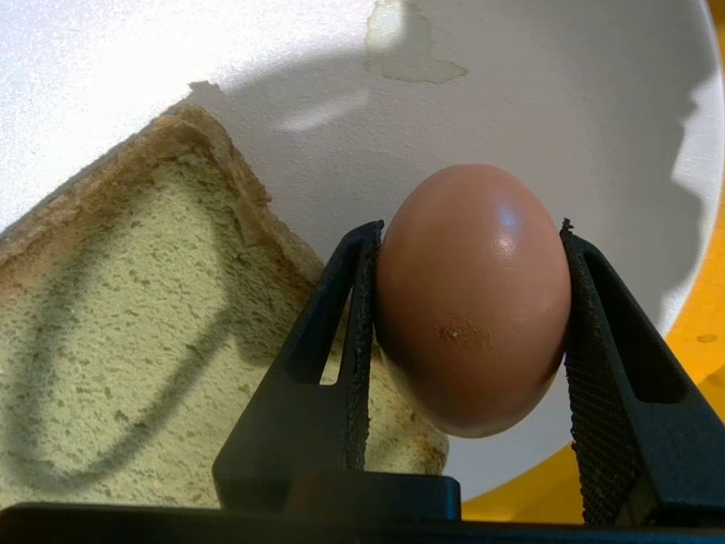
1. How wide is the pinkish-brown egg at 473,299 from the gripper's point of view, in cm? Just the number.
3.9
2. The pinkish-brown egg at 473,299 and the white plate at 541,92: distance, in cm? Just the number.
5.4
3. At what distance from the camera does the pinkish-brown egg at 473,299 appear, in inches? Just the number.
3.6
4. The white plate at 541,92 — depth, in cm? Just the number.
11.3
